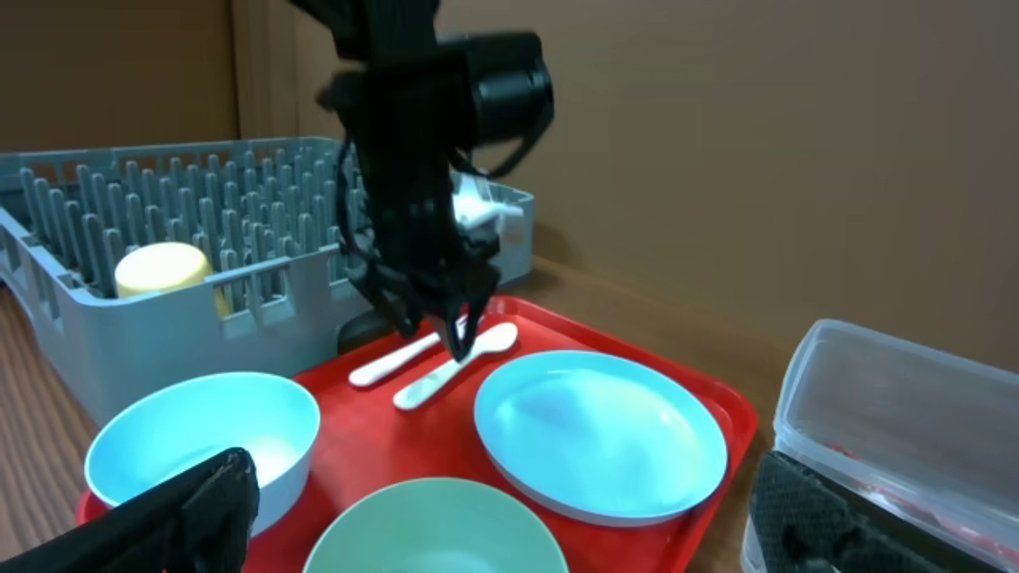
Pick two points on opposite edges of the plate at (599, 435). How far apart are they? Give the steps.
Real span ≈ 17.9 cm
Opposite edges: (476, 397), (719, 478)
Span in the image = √((719 - 476)² + (478 - 397)²) = 256 px
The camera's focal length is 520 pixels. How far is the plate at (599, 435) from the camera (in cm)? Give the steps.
Distance from the camera = focal length × real span / span in the image = 520 × 17.9 / 256 = 36.4 cm
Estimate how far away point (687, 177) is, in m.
0.594
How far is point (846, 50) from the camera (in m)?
0.475
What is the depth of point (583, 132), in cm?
65.7
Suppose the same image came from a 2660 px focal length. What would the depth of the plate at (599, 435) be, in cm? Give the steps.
Distance from the camera = focal length × real span / span in the image = 2660 × 17.9 / 256 = 186.0 cm
